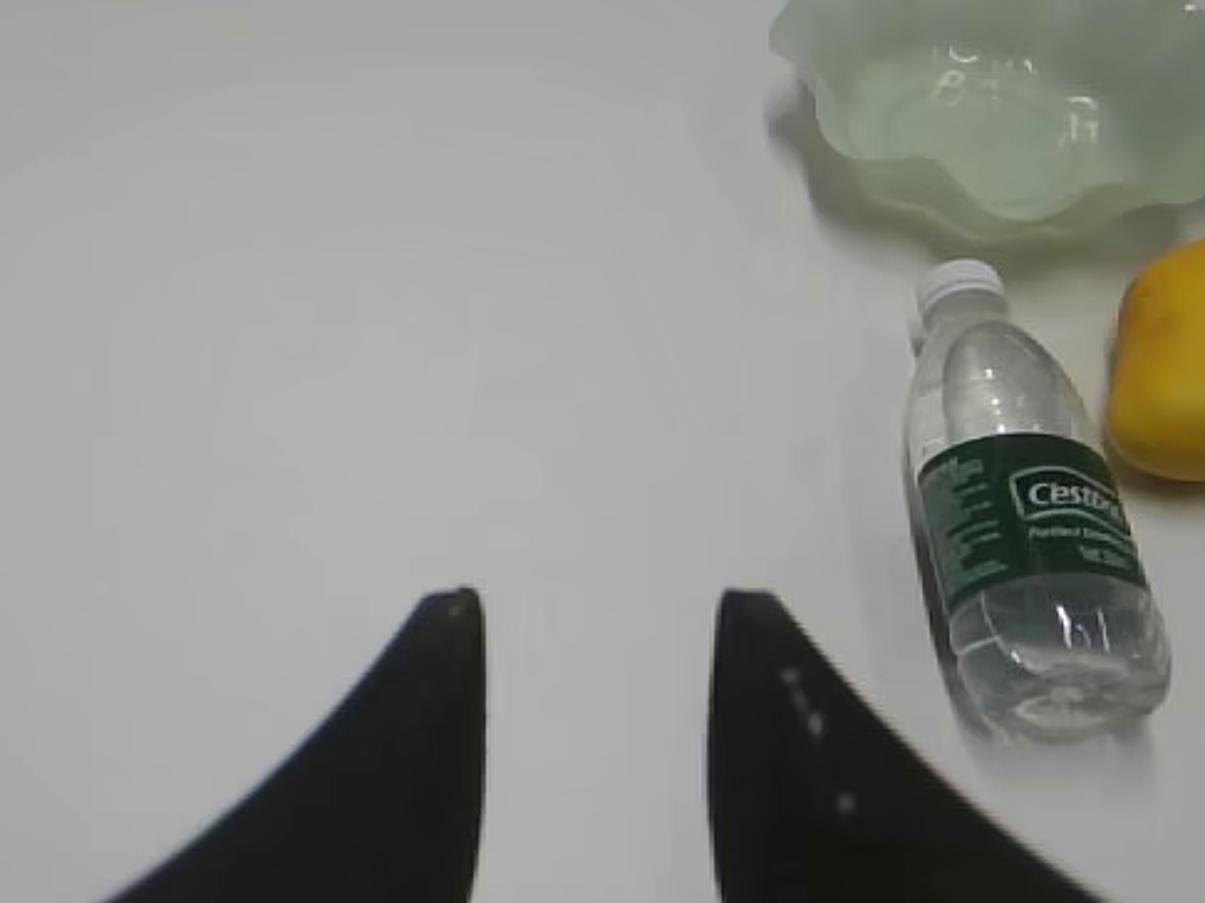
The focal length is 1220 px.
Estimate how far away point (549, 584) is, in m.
0.41
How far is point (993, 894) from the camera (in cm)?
7.0
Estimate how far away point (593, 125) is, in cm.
58.3
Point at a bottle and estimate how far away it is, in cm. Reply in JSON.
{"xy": [1054, 626], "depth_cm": 35.3}
